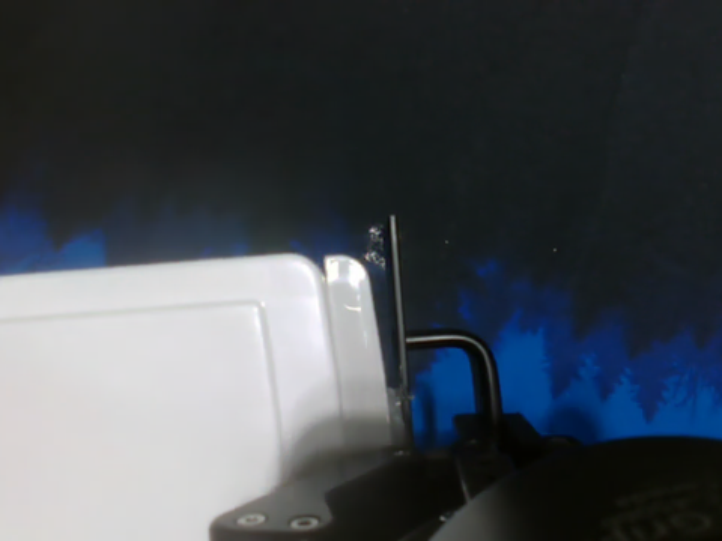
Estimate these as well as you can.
### How much distance separates the camera from the spot at pixel (572, 400)? Answer in meters. Return JSON.
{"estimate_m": 0.356}

### Checking: how far is the spot at pixel (109, 149) from my camera right now? Answer in meters. Return JSON.
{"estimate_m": 0.371}

### I'd like the distance from the camera to the spot at pixel (694, 293). Answer in meters. Return JSON.
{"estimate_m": 0.359}

